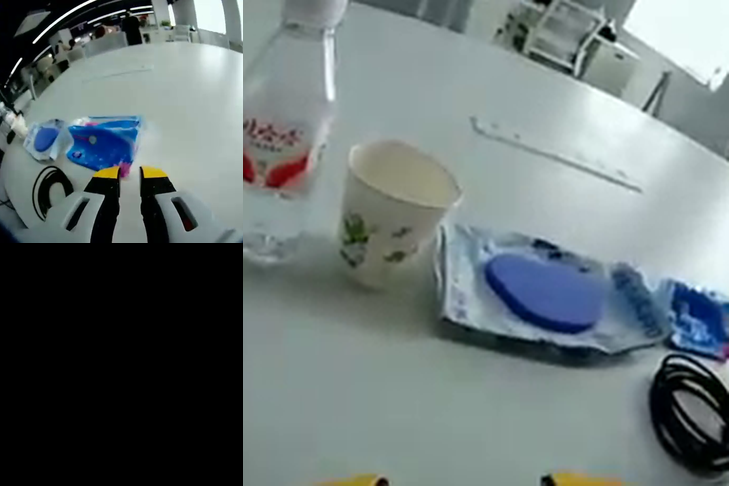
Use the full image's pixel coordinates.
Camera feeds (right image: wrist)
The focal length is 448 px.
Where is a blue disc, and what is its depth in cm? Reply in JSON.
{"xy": [539, 296], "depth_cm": 34.1}
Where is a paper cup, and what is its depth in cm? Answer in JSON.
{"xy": [390, 214], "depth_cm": 24.9}
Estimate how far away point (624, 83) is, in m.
3.246
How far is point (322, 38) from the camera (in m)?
0.192
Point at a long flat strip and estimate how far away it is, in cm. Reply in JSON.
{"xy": [552, 152], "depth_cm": 60.3}
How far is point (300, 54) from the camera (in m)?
0.191
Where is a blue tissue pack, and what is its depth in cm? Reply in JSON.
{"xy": [704, 322], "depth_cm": 42.7}
